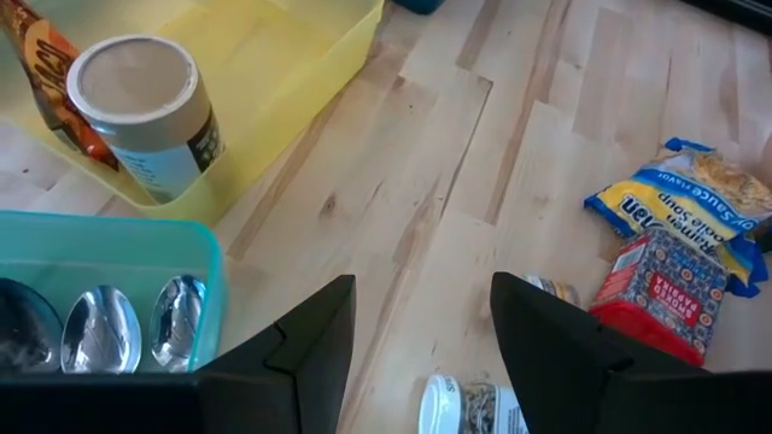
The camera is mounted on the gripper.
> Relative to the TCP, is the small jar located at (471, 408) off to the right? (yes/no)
yes
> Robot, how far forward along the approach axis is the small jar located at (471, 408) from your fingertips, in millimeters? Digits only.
73
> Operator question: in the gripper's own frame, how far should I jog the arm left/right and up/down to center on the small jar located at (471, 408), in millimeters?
right 35, down 118
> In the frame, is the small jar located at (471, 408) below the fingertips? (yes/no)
yes
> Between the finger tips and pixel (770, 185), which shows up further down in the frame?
the finger tips
